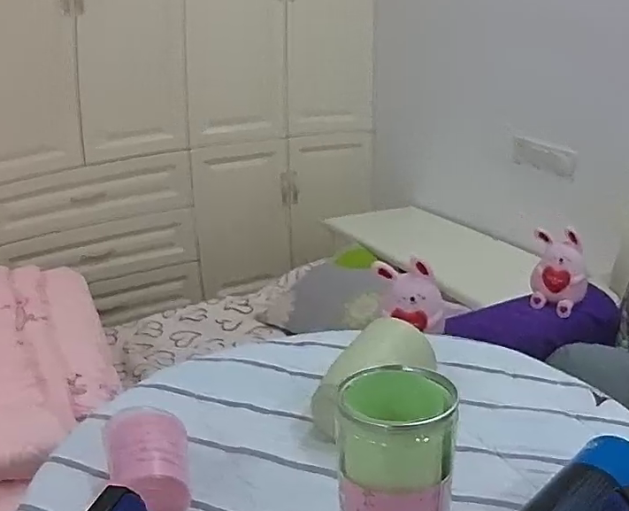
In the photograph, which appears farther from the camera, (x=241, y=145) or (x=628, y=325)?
(x=241, y=145)

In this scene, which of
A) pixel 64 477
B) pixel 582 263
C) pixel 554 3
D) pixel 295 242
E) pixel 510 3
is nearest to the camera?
pixel 64 477

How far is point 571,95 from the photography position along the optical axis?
133.7 cm

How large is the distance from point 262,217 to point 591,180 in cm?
127.6

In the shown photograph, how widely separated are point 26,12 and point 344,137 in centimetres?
135.9

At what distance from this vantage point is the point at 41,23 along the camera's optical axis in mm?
1606

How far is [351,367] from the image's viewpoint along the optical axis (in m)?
0.432

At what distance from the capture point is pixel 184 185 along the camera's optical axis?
2.011 metres

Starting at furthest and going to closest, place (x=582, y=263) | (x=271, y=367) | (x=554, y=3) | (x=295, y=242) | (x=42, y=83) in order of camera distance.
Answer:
(x=295, y=242)
(x=42, y=83)
(x=554, y=3)
(x=582, y=263)
(x=271, y=367)

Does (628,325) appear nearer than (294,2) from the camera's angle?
Yes

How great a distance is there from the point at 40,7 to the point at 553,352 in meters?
1.871

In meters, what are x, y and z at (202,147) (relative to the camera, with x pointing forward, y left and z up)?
(2.001, 0.423, 0.410)

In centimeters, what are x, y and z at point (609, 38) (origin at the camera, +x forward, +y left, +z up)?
(117.7, -73.2, 58.7)

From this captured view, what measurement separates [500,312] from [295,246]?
4.579ft

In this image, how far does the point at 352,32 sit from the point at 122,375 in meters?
1.579

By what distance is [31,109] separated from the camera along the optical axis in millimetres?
1682

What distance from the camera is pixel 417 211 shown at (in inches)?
80.05

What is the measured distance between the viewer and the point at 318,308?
141.5 centimetres

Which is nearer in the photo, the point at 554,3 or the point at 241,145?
the point at 554,3

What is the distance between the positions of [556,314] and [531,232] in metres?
0.670

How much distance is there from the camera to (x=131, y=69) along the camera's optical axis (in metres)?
1.804

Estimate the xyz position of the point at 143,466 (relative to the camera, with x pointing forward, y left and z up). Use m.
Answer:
(0.339, 0.119, -0.139)

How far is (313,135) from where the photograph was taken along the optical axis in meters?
2.177
